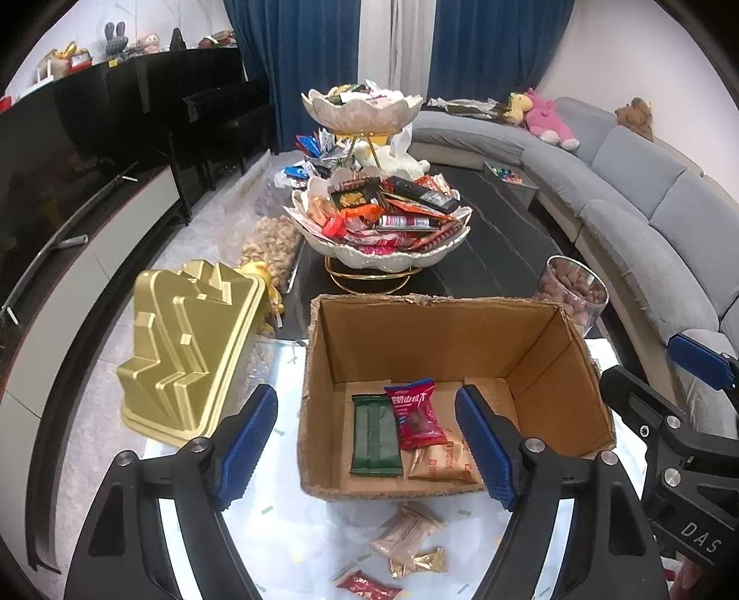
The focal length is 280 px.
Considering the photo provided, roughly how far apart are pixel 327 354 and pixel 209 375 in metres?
0.114

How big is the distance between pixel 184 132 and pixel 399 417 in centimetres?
169.9

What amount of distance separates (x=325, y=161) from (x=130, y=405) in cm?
70.1

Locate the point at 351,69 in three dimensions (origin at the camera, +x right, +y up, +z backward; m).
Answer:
(-0.116, 1.896, -1.600)

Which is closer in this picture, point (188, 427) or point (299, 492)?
point (188, 427)

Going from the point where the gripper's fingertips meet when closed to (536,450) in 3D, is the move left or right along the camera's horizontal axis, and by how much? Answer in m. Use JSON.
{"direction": "right", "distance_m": 0.052}

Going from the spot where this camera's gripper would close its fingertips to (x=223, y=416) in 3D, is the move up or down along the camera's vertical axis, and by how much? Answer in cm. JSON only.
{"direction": "down", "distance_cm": 5.5}

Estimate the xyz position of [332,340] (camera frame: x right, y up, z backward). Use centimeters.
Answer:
(-3.1, -2.5, -26.1)

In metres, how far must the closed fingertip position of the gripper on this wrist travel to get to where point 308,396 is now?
0.055

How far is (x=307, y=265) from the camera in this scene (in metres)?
0.486

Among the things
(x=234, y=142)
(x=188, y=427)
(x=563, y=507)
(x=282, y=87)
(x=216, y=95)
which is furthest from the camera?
(x=282, y=87)

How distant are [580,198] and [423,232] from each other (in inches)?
43.30

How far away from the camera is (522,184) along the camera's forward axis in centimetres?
130.5

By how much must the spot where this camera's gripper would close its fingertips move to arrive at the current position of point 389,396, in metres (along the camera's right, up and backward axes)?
(0.025, -0.053, -0.163)

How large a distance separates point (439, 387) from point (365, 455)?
124mm

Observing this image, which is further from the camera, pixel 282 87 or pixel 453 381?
pixel 282 87

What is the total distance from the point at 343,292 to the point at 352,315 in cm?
21.4

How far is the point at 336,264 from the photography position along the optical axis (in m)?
0.461

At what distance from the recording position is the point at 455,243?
36.9 cm

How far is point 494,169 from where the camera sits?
1.477 m

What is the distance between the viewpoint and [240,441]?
0.078 m

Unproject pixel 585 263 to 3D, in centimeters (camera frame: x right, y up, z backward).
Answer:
(101.0, 23.2, -100.7)

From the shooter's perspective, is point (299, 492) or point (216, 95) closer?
point (299, 492)

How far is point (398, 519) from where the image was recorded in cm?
22.5

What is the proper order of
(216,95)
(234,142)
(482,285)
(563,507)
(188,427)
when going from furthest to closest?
(234,142) → (216,95) → (482,285) → (563,507) → (188,427)

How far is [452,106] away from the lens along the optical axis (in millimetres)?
1452

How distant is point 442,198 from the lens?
406 millimetres
